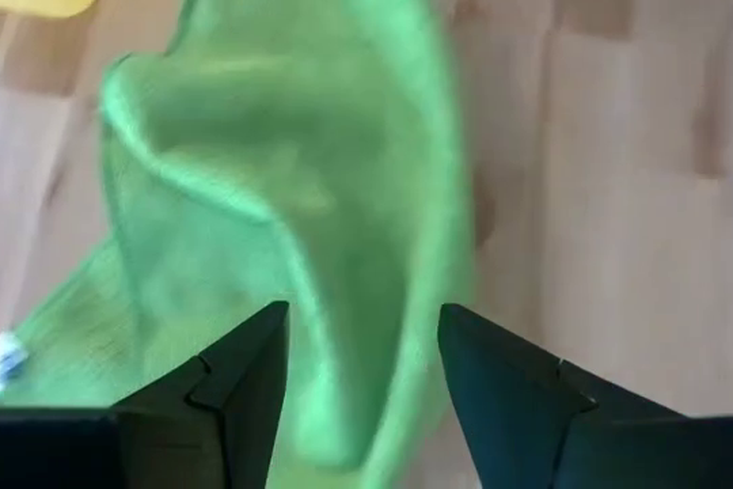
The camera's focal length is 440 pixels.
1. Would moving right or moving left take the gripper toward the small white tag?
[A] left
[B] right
A
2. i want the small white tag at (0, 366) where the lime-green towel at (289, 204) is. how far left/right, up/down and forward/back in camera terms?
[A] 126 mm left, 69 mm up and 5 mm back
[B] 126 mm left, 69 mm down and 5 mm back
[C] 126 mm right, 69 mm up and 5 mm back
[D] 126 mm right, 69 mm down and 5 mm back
C
